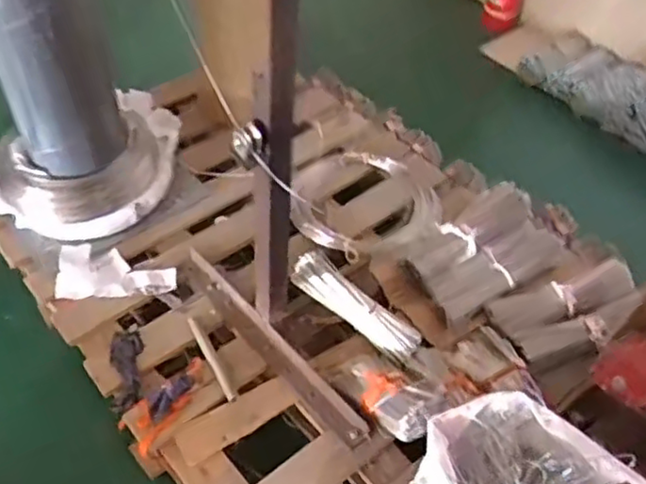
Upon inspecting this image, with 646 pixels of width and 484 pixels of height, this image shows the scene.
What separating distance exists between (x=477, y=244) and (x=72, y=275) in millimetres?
919

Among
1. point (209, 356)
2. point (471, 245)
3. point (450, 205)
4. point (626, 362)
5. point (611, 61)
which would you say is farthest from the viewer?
point (611, 61)

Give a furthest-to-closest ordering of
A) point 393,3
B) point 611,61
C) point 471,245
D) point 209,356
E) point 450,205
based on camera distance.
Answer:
point 393,3, point 611,61, point 450,205, point 471,245, point 209,356

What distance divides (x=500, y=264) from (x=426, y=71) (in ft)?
3.744

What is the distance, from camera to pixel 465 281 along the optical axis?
1550 mm

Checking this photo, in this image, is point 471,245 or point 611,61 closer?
point 471,245

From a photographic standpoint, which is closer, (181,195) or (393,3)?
(181,195)

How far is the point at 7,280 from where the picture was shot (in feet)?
5.153

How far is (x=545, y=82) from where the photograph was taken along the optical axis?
7.287 feet

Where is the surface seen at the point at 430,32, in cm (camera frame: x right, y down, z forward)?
(38.3, -74.7, 238.6)

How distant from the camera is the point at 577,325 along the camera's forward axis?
4.687ft

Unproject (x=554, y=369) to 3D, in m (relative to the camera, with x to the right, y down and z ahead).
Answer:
(0.494, 0.273, 1.459)

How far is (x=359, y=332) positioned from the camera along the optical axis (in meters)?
1.423

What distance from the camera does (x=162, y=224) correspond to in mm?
1633

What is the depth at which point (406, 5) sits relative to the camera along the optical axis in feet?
7.827

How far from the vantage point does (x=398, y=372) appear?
1.326 m

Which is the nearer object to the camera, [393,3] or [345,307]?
[345,307]

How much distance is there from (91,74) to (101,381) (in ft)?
2.236

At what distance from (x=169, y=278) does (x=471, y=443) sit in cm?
78.5

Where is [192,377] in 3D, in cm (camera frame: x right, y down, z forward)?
(-26.7, 27.7, 135.7)

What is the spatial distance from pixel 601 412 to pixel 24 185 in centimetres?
136.3

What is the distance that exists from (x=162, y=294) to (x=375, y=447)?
0.587 m

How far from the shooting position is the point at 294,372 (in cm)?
139.3
